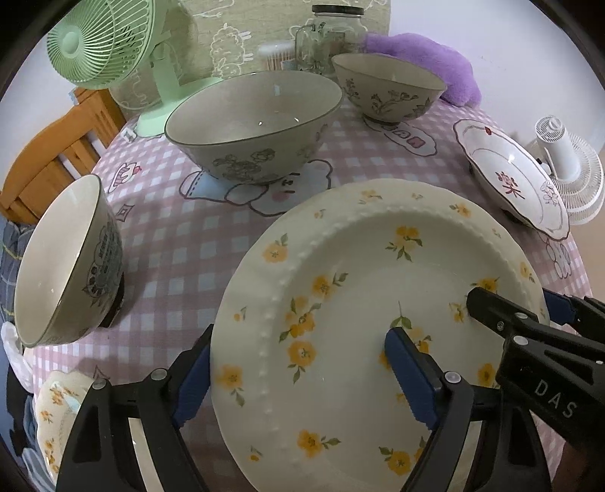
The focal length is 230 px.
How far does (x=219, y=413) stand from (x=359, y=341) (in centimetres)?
8.0

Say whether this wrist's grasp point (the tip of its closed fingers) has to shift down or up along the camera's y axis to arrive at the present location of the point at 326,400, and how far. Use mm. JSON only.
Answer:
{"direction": "down", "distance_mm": 36}

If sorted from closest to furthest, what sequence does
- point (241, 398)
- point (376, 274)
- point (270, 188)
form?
point (241, 398)
point (376, 274)
point (270, 188)

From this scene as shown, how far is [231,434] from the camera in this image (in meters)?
0.079

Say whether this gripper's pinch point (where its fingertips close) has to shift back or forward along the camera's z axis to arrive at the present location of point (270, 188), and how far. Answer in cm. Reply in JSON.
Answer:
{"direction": "forward", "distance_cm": 4.7}

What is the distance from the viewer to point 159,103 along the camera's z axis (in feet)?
0.826

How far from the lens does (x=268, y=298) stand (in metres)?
0.104

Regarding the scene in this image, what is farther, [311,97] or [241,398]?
[311,97]

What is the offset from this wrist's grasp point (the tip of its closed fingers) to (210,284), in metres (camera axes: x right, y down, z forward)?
(-0.062, -0.022, 0.012)

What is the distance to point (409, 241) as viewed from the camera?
0.429 ft

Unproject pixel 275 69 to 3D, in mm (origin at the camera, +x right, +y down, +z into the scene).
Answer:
(-42, -280, 245)

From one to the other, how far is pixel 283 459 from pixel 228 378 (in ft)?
0.151

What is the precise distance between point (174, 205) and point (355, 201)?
152 millimetres

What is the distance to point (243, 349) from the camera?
95 millimetres

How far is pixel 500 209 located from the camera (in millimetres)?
166

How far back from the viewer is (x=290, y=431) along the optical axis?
88 millimetres

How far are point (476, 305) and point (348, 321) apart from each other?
0.081m

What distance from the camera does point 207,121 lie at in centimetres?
15.0

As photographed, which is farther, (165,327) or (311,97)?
(311,97)

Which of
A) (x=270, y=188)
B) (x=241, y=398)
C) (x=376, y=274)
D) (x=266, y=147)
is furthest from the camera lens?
(x=270, y=188)

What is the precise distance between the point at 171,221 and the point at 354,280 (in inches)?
5.95

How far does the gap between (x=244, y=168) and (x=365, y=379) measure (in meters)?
0.138

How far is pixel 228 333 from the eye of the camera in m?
0.097

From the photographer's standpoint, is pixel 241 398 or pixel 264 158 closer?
pixel 241 398

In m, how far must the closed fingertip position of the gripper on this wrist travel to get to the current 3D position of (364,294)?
0.038

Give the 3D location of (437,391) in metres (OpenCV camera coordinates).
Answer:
(0.047, 0.045, 0.064)

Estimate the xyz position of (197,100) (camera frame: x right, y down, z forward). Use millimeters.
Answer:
(-88, -134, 141)
